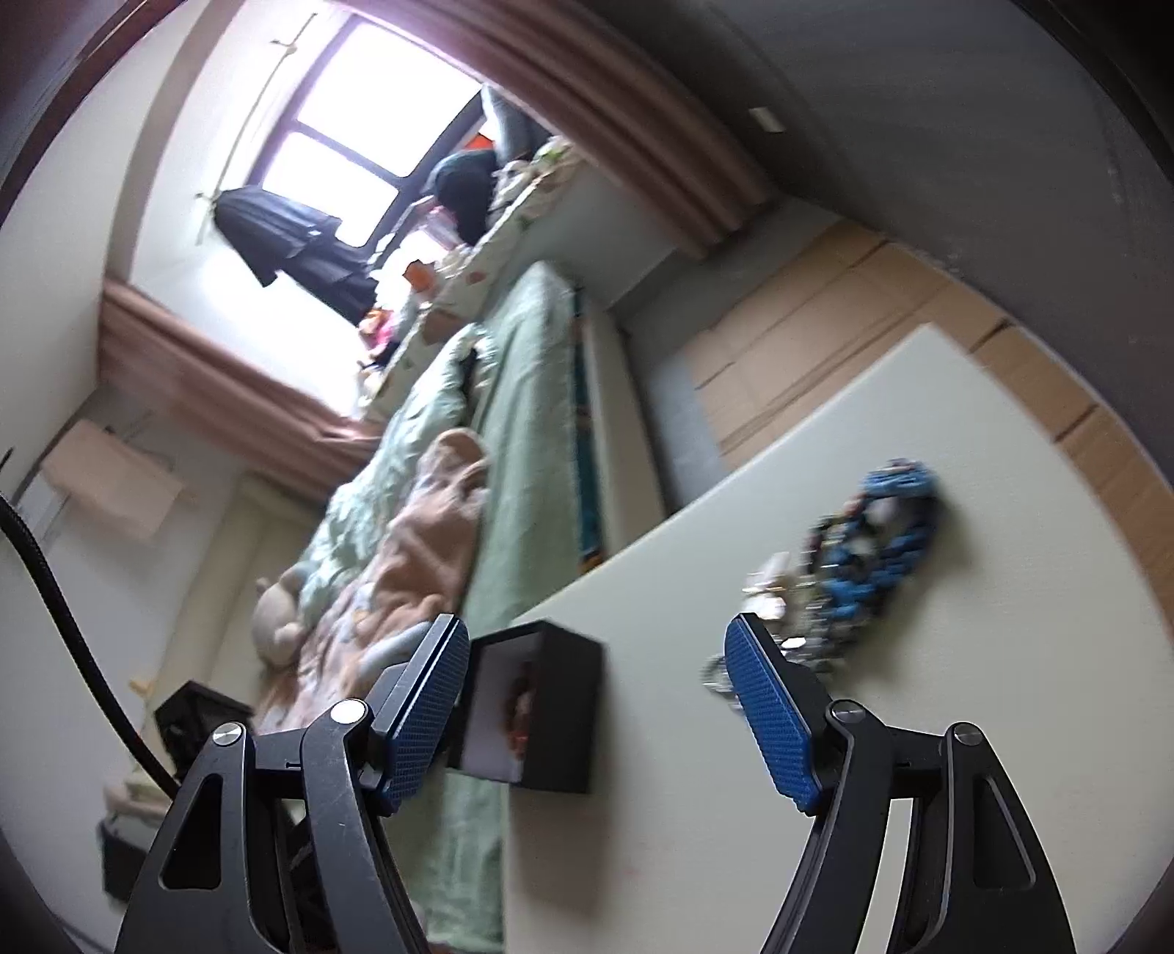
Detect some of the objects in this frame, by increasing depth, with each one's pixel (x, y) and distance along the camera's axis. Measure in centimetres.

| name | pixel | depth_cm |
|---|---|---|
| blue beaded bracelet | [852, 561] | 19.4 |
| black open box | [511, 654] | 35.6 |
| pink blanket | [419, 572] | 56.7 |
| bed | [554, 411] | 79.3 |
| plush toy | [278, 633] | 127.5 |
| dark hanging garment | [272, 232] | 138.3 |

